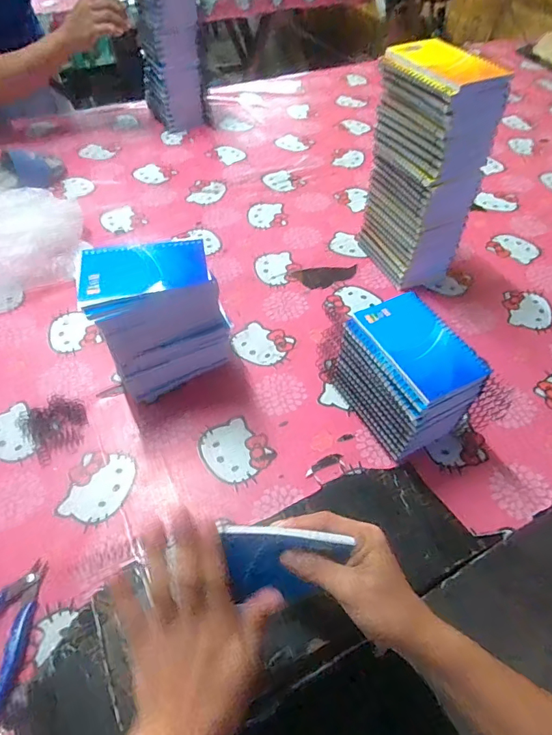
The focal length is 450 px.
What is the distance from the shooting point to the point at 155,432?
54.2cm

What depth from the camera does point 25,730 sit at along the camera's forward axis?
0.37 meters

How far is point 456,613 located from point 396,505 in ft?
2.19

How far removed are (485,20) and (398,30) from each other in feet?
1.19

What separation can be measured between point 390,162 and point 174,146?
596mm

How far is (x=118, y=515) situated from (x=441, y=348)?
38.2 cm

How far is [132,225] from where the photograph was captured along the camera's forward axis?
0.83 m

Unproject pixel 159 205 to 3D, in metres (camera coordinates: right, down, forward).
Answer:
(-0.224, -0.309, 0.868)

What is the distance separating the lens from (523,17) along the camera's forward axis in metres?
1.67

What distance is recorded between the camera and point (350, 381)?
0.55 m

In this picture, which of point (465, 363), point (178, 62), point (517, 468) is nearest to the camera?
point (465, 363)

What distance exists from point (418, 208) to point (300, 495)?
16.41 inches

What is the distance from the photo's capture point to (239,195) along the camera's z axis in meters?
0.89

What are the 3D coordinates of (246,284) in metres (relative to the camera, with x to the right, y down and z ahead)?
(-0.046, -0.130, 0.710)

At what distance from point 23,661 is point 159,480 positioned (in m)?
0.19

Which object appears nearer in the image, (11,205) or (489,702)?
(489,702)

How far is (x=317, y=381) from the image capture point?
23.39 inches

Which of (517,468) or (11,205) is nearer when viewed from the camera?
(517,468)

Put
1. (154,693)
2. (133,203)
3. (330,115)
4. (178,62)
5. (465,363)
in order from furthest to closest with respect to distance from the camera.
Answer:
1. (330,115)
2. (178,62)
3. (133,203)
4. (465,363)
5. (154,693)

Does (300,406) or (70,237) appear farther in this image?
(70,237)

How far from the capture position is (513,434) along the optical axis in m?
0.55

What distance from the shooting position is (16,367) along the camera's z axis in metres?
0.61

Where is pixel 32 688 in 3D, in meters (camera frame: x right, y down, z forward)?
(-0.208, 0.274, 0.387)
